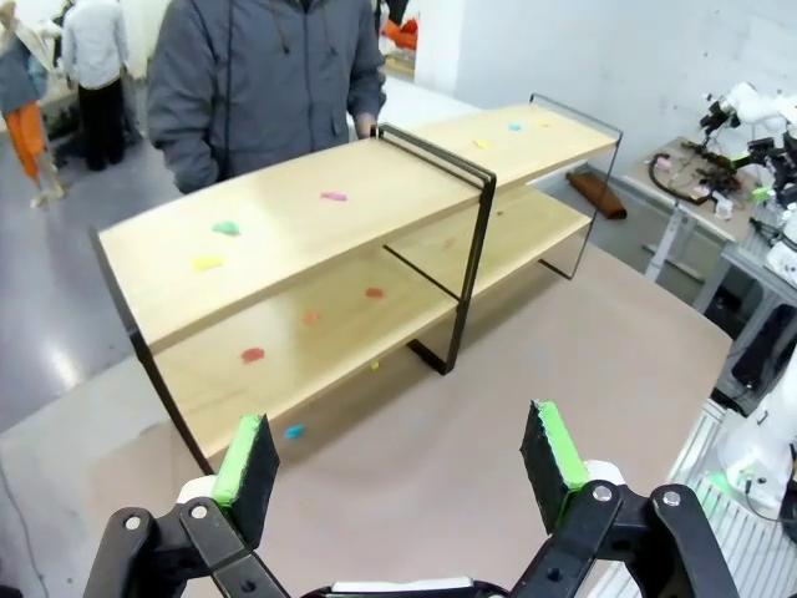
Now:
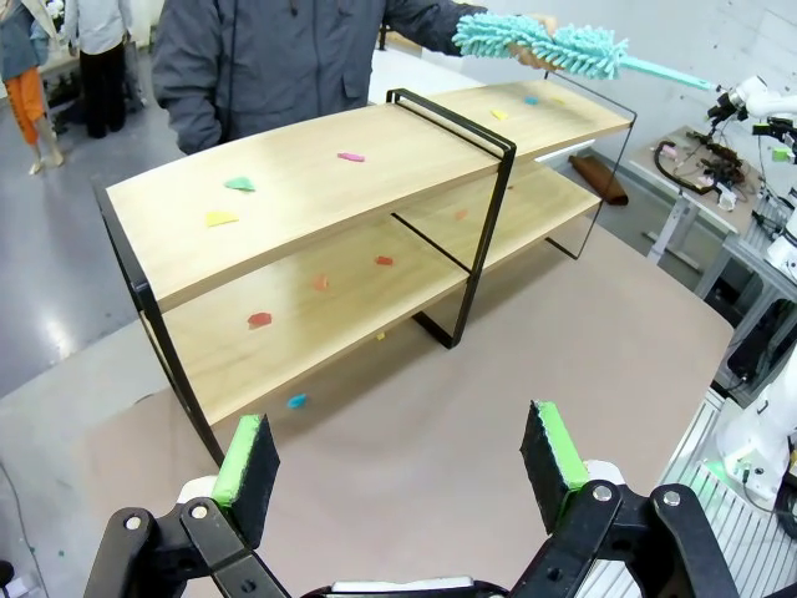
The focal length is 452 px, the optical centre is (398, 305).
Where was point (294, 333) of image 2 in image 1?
[287, 367]
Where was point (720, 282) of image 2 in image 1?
[721, 291]
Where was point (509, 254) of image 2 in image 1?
[500, 279]
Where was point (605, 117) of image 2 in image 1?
[591, 138]
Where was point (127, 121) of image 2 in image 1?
[126, 153]
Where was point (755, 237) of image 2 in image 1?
[753, 244]
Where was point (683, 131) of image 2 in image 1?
[677, 142]
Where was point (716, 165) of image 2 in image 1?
[712, 173]
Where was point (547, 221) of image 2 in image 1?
[537, 244]
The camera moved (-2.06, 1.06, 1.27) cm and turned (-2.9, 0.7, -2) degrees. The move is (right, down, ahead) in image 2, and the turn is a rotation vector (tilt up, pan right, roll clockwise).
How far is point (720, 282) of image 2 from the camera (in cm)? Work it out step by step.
In image 1: (721, 291)
Lens distortion: too large to triangulate
Estimated depth ≈ 215.4 cm
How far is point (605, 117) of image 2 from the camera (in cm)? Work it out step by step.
In image 1: (591, 138)
Lens distortion: too large to triangulate
Estimated depth ≈ 68.3 cm
